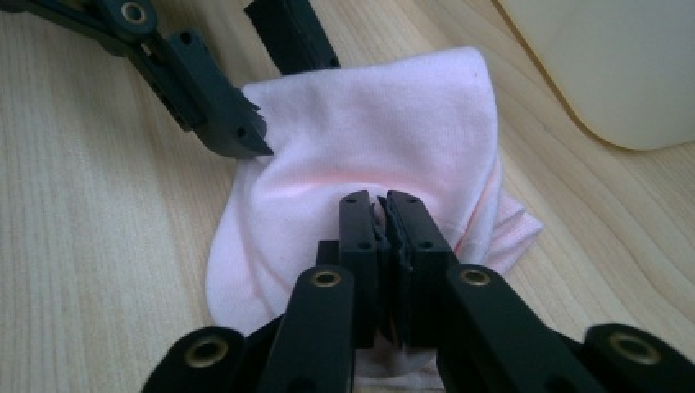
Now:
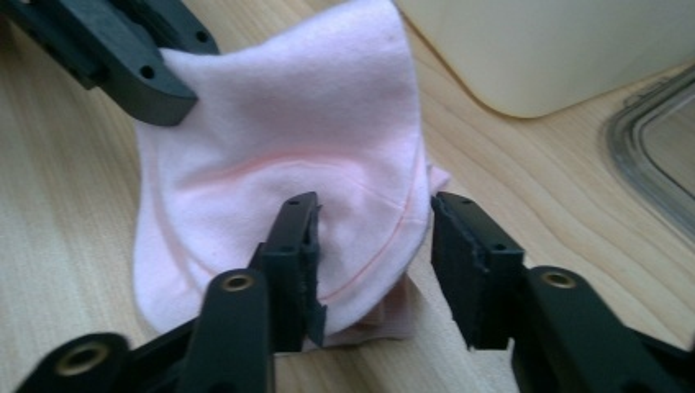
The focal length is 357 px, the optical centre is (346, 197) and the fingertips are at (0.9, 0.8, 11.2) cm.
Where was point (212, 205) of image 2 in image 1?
[289, 209]
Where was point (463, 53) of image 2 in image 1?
[573, 71]
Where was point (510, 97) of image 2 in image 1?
[616, 126]
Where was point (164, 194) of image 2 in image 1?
[248, 194]
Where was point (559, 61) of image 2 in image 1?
out of view
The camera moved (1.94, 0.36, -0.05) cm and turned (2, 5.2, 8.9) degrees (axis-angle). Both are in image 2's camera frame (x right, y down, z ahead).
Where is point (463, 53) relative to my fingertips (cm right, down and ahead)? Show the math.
Match in image 1: (573, 71)
Lens distortion: small
Without the rotation = (573, 71) rotated by (-2, -5.2, -8.9) degrees = (508, 61)
Parallax in x = 508 − 463 = 45 px
Pixels from centre = 508 − 346 = 162 px
Depth = (focal length × move right − pixels from centre × move ahead) / parallax = (357 × 1.94 − 162 × (-0.05)) / 45 = (692.58 − (-8.1)) / 45 = 700.68 / 45 = 15.6 cm
Right of the camera = (x − centre x) × depth / focal length = (463 − 346) × 15.6 / 357 = 5.1 cm
Down from the camera = (y − centre y) × depth / focal length = (53 − 197) × 15.6 / 357 = -6.3 cm
Offset = (right, down, depth) − fingertips = (5.1, -6.3, 15.6) − (0.9, 0.8, 11.2) = (4.2, -7.1, 4.4) cm
Between the fingers? no
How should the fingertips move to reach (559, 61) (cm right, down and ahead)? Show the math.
Match in image 1: out of view, so can't triangulate
Depth by eye ≈ 12.9 cm
Right of the camera = (x − centre x) × depth / focal length = (559 − 346) × 12.9 / 357 = 7.7 cm
Down from the camera = (y − centre y) × depth / focal length = (61 − 197) × 12.9 / 357 = -4.9 cm
Offset = (right, down, depth) − fingertips = (7.7, -4.9, 12.9) − (0.9, 0.8, 11.2) = (6.8, -5.7, 1.7) cm
Between the fingers? no
